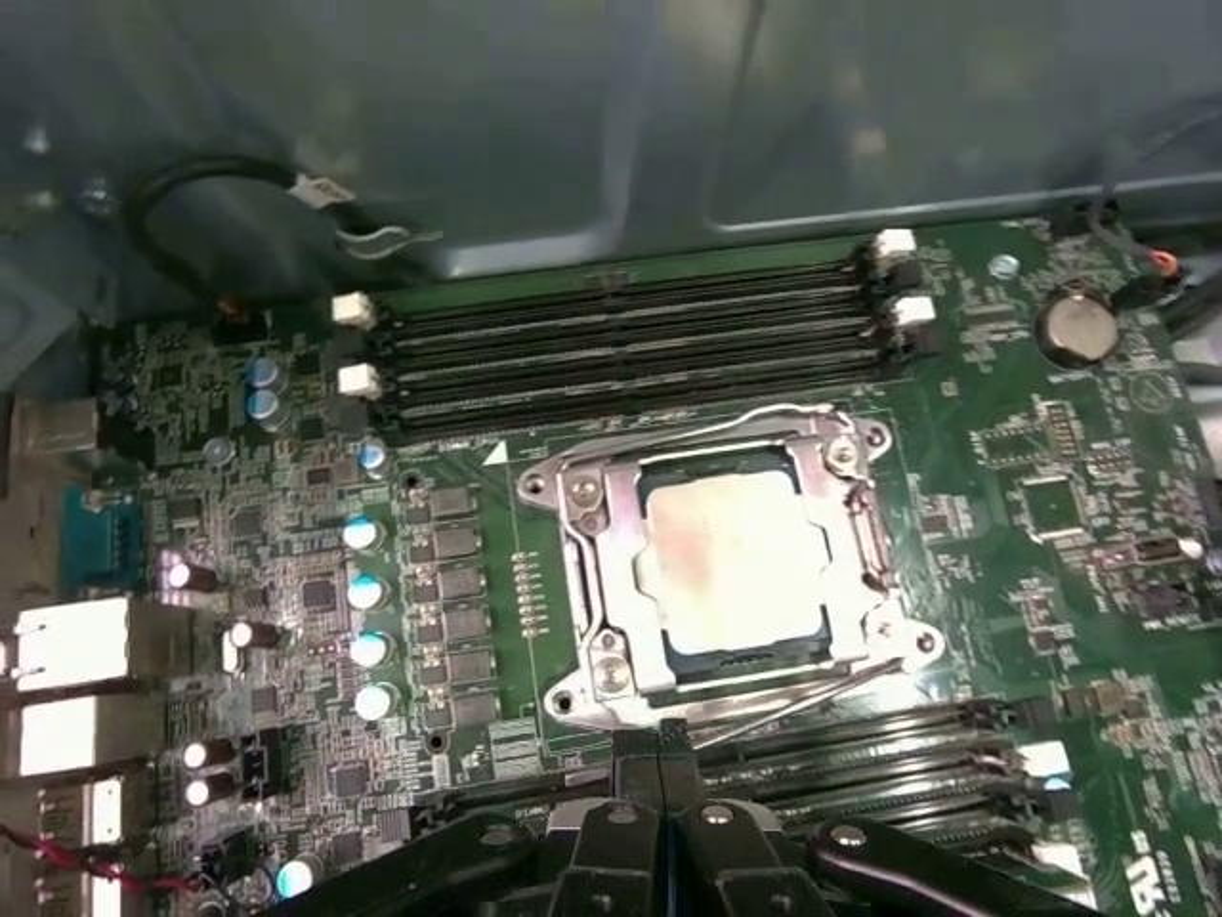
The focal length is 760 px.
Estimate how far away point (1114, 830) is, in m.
0.186
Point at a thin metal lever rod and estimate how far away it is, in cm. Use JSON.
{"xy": [800, 705], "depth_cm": 18.8}
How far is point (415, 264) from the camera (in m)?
0.212
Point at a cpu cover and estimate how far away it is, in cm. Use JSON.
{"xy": [608, 574], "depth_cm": 19.1}
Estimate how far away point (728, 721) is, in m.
0.187
